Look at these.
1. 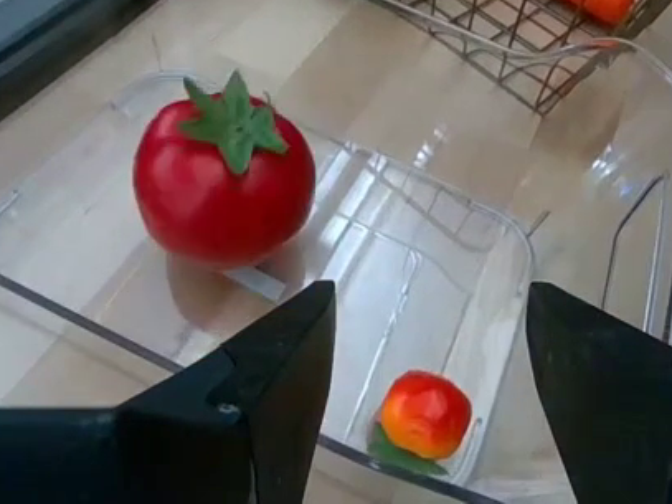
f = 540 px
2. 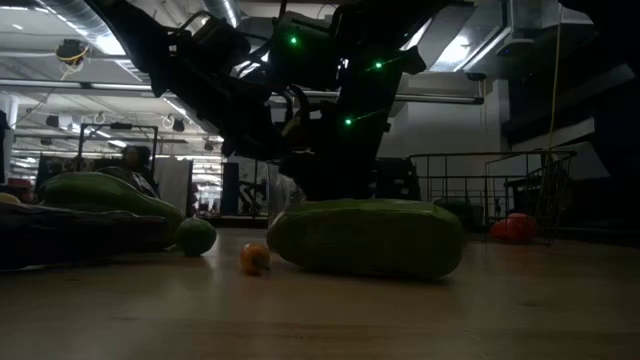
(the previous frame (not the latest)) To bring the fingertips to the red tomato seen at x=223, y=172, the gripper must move 0.07 meters to the left, 0.01 meters up and 0.08 meters forward.
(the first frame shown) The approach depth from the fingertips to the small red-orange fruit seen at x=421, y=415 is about 0.05 meters.
